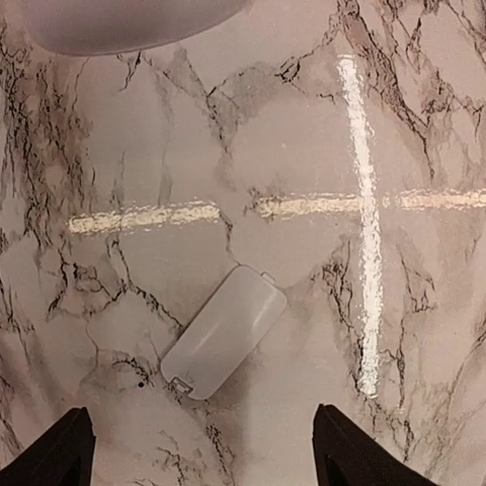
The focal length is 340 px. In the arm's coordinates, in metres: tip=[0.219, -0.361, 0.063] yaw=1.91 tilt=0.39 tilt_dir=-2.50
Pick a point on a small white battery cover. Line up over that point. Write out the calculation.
Small white battery cover: at (247, 304)
Where the gripper would land: (216, 365)
Error right in the image: about 0.013 m
Error up in the image: about 0.027 m
Image right, in the arm's axes = (cos(yaw), sin(yaw)) = (cos(1.91), sin(1.91)) = (-0.333, 0.943)
Image up, in the arm's axes = (-sin(yaw), cos(yaw)) = (-0.943, -0.333)
Move = error right * image right + error up * image up = 0.013 * (-0.333, 0.943) + 0.027 * (-0.943, -0.333) = (-0.030, 0.003) m
New position = tip + move = (0.219, -0.361) + (-0.030, 0.003) = (0.189, -0.358) m
Length of the move = sqrt((-0.030)^2 + 0.003^2) = 0.030 m
Already lined up (within 0.02 m)? 0.030 >= 0.02, so no
